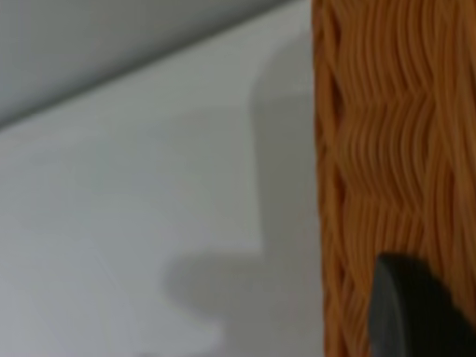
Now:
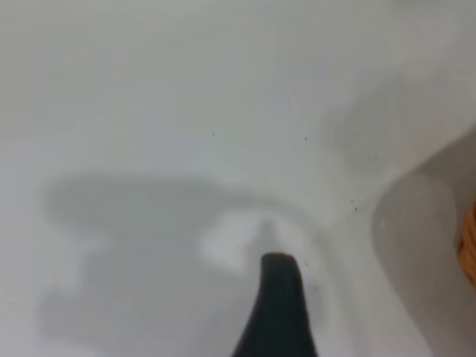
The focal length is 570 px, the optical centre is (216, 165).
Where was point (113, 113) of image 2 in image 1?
[148, 252]
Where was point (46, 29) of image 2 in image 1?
[103, 162]
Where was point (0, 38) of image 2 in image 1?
[60, 166]
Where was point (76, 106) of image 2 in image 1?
[114, 240]
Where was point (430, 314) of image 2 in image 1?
out of view
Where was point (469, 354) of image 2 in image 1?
out of view
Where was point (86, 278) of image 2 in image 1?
out of view
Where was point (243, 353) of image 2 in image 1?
on the gripper
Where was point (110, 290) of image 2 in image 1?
out of view
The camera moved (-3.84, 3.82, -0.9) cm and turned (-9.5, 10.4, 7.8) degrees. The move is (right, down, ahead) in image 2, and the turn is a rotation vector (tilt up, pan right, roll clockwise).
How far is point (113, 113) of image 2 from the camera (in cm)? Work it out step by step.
Match in image 1: (148, 252)
Lens distortion: small
Without the rotation = (148, 252) rotated by (9.5, -10.4, -7.8) degrees = (48, 174)
Disparity in x = 48 - 113 = -65 px
Pixels from centre = 48 - 216 = -168 px
Depth = (focal length * move right - pixels from centre * move ahead) / disparity = (570 * (-3.84) - (-168) * (-0.9)) / (-65) = (-2188.8 - 151.2) / (-65) = -2340 / (-65) = 36.0 cm
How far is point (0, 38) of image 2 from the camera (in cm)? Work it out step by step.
Match in image 1: (60, 166)
Lens distortion: small
Without the rotation = (60, 166) rotated by (9.5, -10.4, -7.8) degrees = (-66, 98)
Disparity in x = -66 - 0 = -66 px
Pixels from centre = -66 - 216 = -282 px
Depth = (focal length * move right - pixels from centre * move ahead) / disparity = (570 * (-3.84) - (-282) * (-0.9)) / (-66) = (-2188.8 - 253.8) / (-66) = -2442.6 / (-66) = 37.0 cm
